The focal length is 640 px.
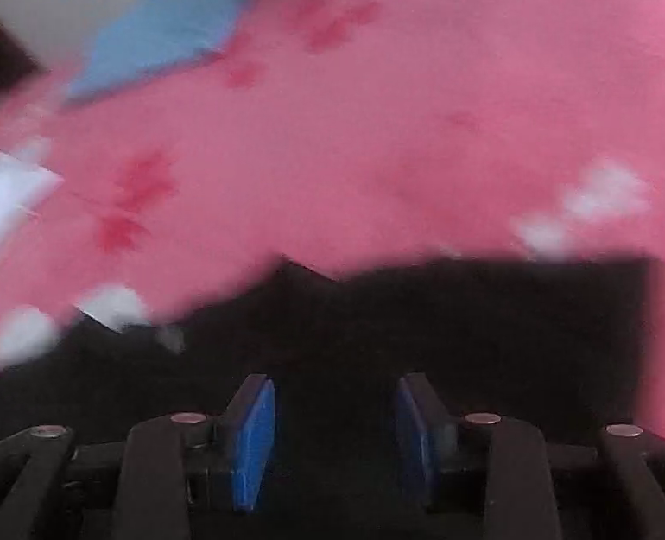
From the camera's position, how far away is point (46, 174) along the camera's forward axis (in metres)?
0.649

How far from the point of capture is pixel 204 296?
38.2cm

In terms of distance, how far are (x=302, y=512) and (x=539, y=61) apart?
0.266 meters

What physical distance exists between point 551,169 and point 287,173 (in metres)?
0.182

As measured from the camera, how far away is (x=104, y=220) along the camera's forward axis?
20.57 inches

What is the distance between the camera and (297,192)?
15.49 inches

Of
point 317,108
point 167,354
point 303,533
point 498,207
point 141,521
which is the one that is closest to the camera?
point 141,521

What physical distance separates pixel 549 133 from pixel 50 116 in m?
0.704

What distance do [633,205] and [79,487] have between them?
0.799 feet

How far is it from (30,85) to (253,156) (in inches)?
28.42

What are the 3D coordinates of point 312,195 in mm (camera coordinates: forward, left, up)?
(384, 12, 44)

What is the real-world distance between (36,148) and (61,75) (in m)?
0.210

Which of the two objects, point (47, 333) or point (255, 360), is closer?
point (255, 360)

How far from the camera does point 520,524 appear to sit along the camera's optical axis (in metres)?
0.067

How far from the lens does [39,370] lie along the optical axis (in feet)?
1.405

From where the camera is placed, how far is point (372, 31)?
18.20 inches

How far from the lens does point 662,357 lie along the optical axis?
21.2 centimetres

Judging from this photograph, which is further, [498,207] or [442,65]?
[442,65]

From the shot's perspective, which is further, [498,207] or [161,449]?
[498,207]

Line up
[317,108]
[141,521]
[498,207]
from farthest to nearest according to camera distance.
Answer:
[317,108], [498,207], [141,521]

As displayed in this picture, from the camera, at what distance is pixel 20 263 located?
569mm

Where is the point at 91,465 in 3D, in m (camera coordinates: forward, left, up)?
(0.088, 0.036, -0.029)

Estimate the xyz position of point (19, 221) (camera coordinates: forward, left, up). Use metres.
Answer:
(0.628, 0.333, 0.048)
